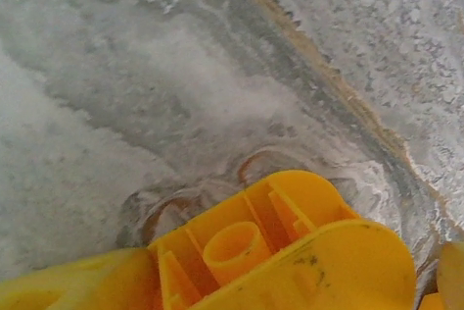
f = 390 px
State the lateral offset of the orange-yellow lego near x=237, y=250 with respect to the gripper tips. In millimeters, please.
12 mm left
How much do I need to move up or down, in my own frame, to center the gripper on the orange-yellow lego near x=237, y=250, in millimeters?
11 mm up
Checking: how far is the orange-yellow lego near x=237, y=250 from my camera right now, in millimeters?
About 82 mm
